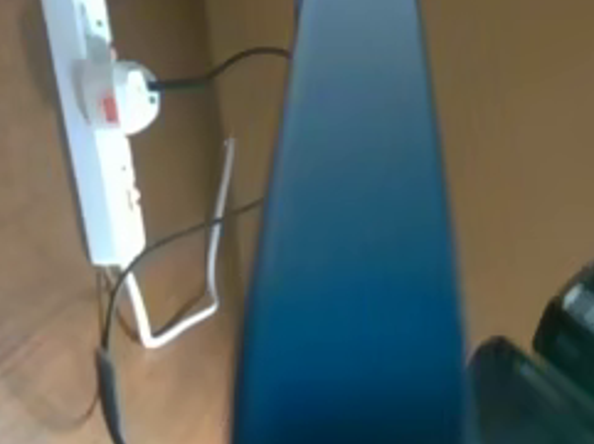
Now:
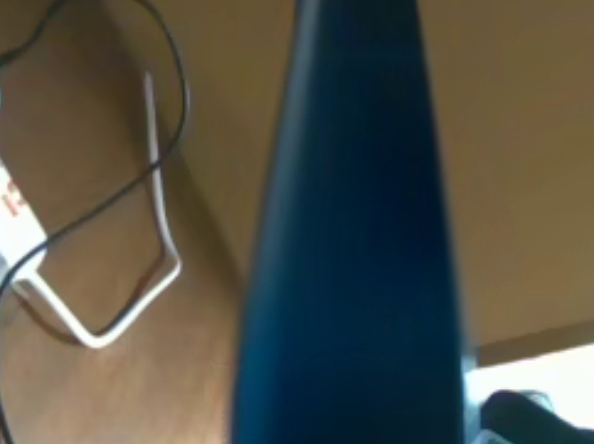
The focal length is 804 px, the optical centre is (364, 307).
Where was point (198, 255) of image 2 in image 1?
[227, 300]
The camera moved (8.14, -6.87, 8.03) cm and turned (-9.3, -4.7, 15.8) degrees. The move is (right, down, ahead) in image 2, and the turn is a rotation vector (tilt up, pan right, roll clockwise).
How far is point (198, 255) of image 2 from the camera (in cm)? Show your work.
In image 1: (227, 300)
Lens distortion: small
With the camera's turn undone = (227, 300) rotated by (9.3, 4.7, -15.8) degrees = (278, 199)
Parallax in x = 278 - 198 = 80 px
Pixels from centre = 278 - 364 = -86 px
Depth = (focal length * move right - pixels from centre * move ahead) / parallax = (804 * 8.14 - (-86) * 8.03) / 80 = (6544.56 - (-690.58)) / 80 = 7235.14 / 80 = 90.4 cm
